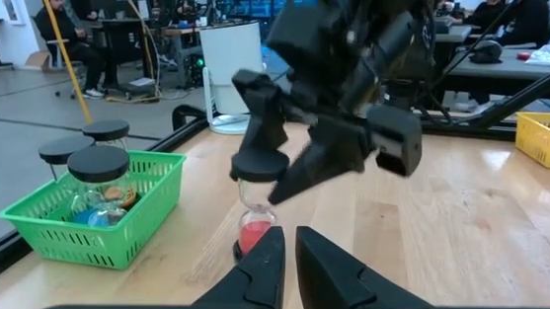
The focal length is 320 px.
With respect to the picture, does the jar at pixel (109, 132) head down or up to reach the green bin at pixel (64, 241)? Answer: down
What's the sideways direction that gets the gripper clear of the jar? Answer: right
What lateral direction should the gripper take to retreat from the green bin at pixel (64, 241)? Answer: right
